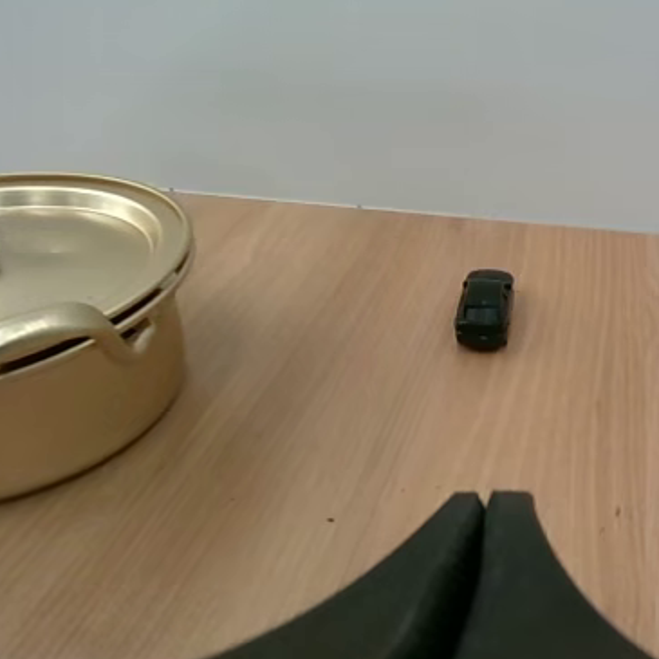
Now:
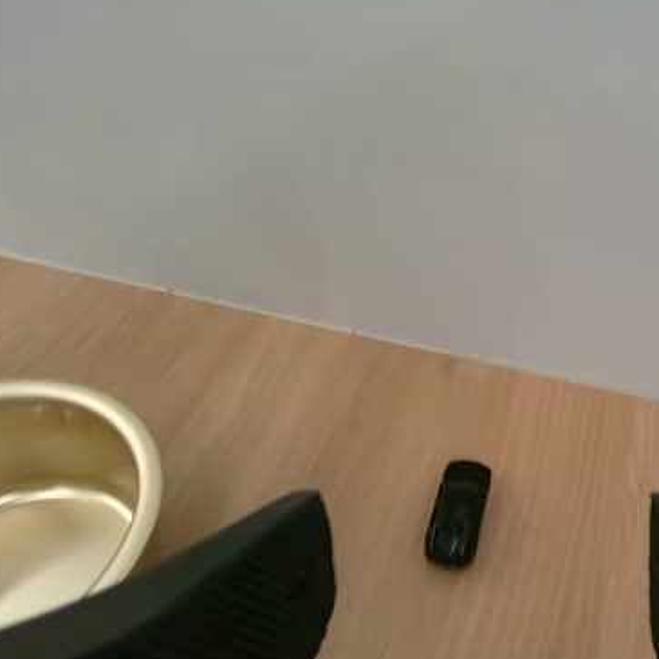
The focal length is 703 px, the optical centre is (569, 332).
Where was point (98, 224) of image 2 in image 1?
[100, 118]
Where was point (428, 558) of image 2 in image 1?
[460, 344]
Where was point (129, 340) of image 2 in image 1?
hidden
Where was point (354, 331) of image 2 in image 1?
[360, 205]
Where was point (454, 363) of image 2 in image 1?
[461, 221]
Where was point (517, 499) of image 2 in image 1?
[541, 303]
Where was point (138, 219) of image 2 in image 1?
[141, 104]
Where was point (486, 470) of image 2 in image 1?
[508, 275]
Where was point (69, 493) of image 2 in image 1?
hidden
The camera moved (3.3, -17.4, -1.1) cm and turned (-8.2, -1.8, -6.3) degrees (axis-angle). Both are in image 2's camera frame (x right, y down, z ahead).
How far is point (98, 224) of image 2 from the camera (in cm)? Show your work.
Match in image 1: (100, 118)
Lens distortion: too large to triangulate
Estimated depth ≈ 46.8 cm
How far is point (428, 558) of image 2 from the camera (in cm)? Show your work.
Match in image 1: (460, 344)
Lens distortion: small
Without the rotation = (460, 344) rotated by (8.2, 1.8, 6.3) degrees = (487, 232)
Shift in y = 232 - 558 = -326 px
Pixels from centre = 232 - 332 = -100 px
Depth = (focal length · move down - pixels from centre · move ahead) / shift = (703 · (-17.4) - (-100) · (-1.1)) / (-326) = (-12232.2 - 110) / (-326) = -12342.2 / (-326) = 37.9 cm
